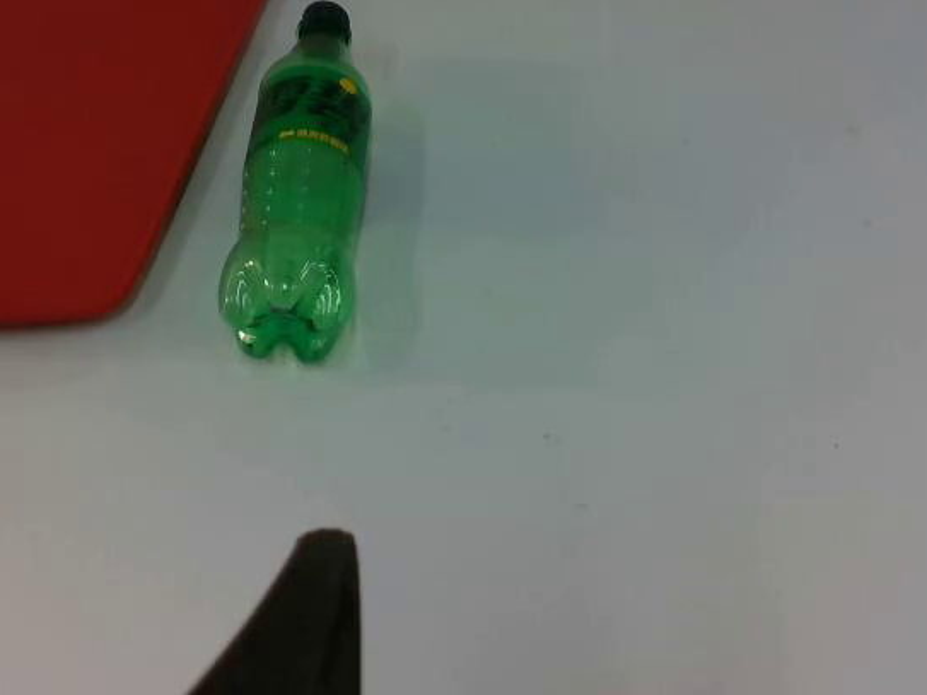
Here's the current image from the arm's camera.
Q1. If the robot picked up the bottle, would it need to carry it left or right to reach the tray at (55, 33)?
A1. left

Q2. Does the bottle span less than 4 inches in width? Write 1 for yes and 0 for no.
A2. 1

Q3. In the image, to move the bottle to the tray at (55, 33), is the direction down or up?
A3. up

